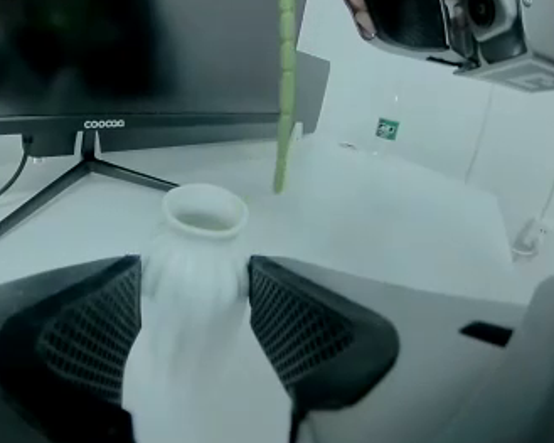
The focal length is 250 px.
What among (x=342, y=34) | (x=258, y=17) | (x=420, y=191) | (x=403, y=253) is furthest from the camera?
(x=342, y=34)

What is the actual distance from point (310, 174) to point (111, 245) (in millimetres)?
393

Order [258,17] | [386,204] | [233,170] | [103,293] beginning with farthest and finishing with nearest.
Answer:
1. [386,204]
2. [233,170]
3. [258,17]
4. [103,293]

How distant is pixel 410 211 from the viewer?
48.8 centimetres

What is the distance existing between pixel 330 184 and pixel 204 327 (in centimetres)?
42.7

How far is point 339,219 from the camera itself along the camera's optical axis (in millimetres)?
390

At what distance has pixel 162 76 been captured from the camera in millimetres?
220

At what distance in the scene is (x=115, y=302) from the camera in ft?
0.255

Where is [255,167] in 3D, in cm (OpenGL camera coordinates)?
(-3.8, 9.7, -46.3)

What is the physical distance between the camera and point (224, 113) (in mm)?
324

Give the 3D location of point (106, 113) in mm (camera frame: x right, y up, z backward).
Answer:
(-168, 102, -198)

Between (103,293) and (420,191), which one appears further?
(420,191)

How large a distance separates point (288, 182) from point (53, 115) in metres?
0.368

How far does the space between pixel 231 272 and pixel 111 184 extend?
0.850ft

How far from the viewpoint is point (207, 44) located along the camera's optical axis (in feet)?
0.774

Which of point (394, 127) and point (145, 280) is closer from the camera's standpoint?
point (145, 280)

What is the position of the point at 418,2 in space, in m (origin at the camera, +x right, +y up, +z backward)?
(0.085, 0.104, -0.101)

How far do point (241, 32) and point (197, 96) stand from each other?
0.103 meters

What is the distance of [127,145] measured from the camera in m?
0.346

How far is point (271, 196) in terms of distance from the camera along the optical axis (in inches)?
15.38

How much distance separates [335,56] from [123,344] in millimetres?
910

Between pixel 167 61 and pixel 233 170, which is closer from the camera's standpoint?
pixel 167 61

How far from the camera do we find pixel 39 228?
7.17 inches
